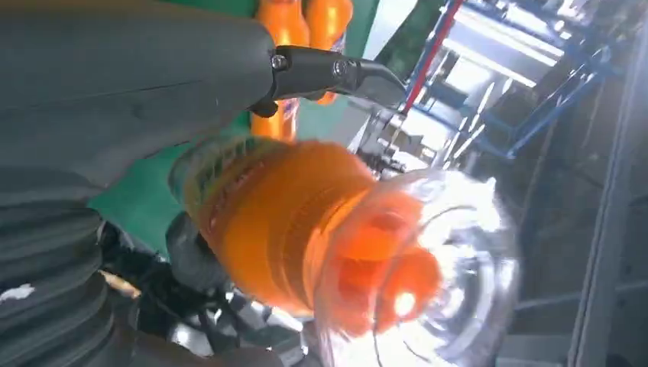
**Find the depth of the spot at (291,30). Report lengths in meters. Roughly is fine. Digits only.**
0.42

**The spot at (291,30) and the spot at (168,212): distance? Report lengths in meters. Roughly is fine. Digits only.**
0.31

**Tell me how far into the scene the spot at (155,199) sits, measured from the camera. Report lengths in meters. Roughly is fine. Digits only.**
0.44

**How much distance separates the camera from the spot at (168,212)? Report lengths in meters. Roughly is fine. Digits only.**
0.48

